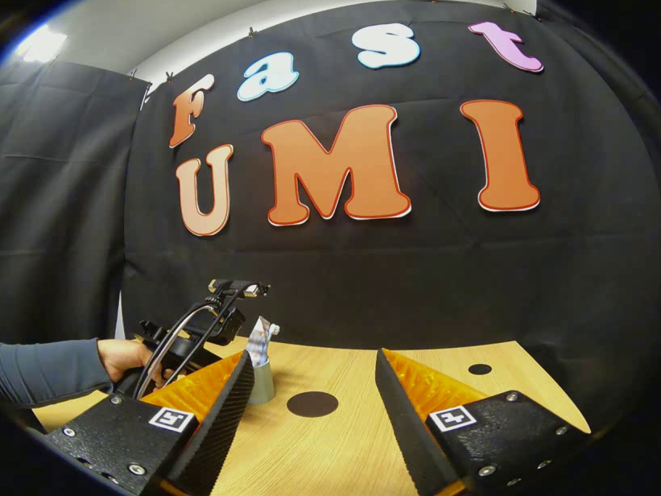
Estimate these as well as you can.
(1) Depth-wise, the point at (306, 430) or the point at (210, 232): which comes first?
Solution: point at (306, 430)
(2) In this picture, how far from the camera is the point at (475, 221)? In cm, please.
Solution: 47.4
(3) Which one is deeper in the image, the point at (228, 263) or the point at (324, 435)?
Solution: point at (228, 263)
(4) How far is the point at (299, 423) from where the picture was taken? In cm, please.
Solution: 32.4
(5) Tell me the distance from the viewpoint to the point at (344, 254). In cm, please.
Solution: 59.6
